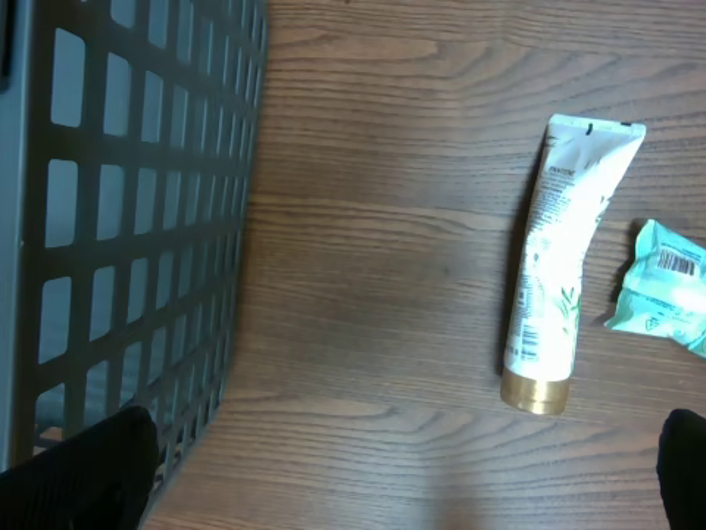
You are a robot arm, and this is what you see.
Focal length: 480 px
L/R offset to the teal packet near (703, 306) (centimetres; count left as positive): -20.6
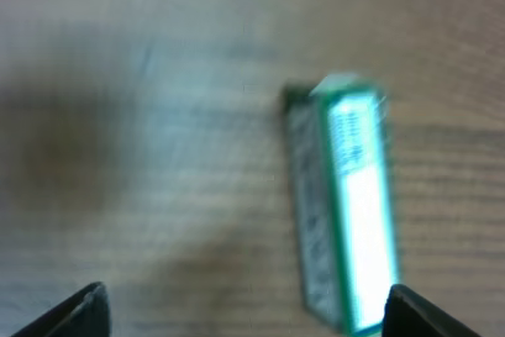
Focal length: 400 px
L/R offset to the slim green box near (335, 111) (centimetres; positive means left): -3.2
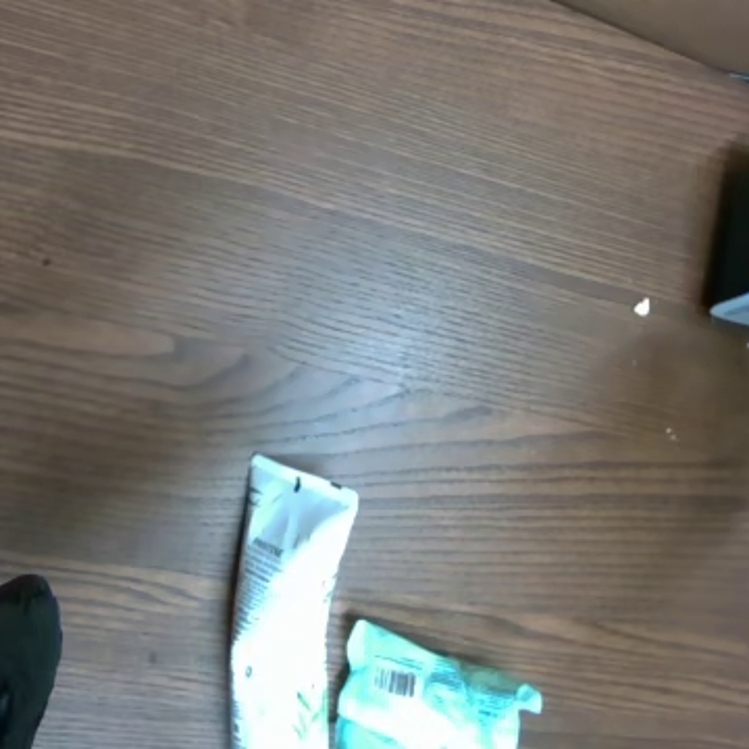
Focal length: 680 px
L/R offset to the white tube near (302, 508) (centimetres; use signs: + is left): +4.9
